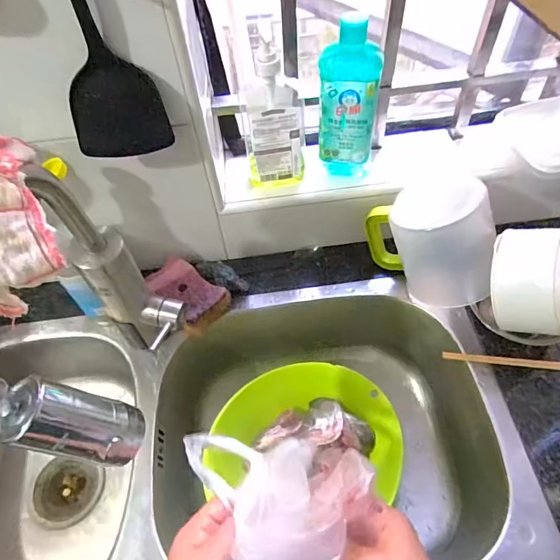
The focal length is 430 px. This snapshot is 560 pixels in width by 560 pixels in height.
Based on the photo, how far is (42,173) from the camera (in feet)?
1.146

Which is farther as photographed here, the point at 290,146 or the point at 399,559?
the point at 290,146

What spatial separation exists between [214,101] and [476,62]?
350mm

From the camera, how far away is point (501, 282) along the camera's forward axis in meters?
0.491

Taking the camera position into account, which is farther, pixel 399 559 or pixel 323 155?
pixel 323 155

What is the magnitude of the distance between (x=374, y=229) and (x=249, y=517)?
41.6 cm

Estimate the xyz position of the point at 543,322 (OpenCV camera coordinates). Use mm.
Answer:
(293, 48, 481)

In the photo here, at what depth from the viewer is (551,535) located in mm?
448

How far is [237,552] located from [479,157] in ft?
1.965

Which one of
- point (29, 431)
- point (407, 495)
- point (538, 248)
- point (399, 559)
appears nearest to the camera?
point (29, 431)

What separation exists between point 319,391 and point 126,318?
317 millimetres

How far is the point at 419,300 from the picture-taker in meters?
0.616

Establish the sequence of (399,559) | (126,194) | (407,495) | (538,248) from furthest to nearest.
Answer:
(407,495) → (126,194) → (538,248) → (399,559)

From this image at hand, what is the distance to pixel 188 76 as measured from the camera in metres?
0.455

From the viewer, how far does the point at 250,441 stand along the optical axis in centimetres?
63.7

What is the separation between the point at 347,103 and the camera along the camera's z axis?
1.734ft

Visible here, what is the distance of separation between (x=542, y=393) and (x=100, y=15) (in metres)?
0.629

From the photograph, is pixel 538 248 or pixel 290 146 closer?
pixel 538 248

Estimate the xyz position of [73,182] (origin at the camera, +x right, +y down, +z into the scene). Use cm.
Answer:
(-25.7, -12.2, 53.8)

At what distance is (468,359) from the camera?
54.9 centimetres

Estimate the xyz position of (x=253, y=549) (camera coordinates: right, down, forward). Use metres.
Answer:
(-0.020, 0.198, 0.317)

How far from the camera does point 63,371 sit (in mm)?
672

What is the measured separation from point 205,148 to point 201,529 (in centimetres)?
40.3
